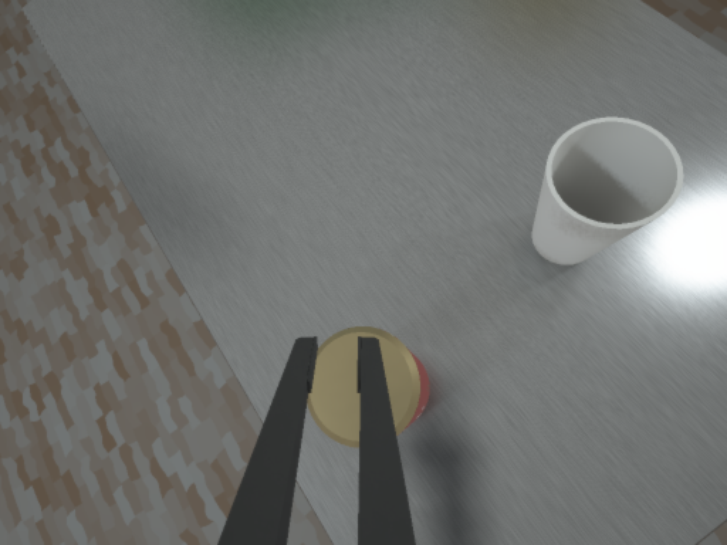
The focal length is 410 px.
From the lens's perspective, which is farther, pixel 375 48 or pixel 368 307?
pixel 375 48

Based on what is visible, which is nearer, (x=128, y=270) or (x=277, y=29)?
(x=277, y=29)

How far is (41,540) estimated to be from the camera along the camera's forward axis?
43.98 inches

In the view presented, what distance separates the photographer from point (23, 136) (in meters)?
1.553

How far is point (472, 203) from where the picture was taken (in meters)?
0.372

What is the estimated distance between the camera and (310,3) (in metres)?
0.475

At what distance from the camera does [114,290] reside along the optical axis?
1288 mm

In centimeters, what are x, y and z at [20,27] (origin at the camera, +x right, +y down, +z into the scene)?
(-143.8, -102.7, 173.4)

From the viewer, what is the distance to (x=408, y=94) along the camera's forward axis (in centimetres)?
41.6

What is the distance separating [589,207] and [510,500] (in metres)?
0.234

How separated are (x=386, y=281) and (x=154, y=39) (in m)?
0.431

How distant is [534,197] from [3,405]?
1600 mm

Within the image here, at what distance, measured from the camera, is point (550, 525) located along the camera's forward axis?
295mm

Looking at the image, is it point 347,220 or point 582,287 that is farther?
point 347,220

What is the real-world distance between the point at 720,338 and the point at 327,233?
1.057 feet

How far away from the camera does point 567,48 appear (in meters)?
0.395

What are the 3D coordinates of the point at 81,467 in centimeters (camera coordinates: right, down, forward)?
(-78.4, 54.3, 115.1)

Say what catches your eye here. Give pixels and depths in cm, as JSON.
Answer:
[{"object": "cup", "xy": [604, 188], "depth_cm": 30.7}, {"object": "can", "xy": [340, 383], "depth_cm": 23.0}]
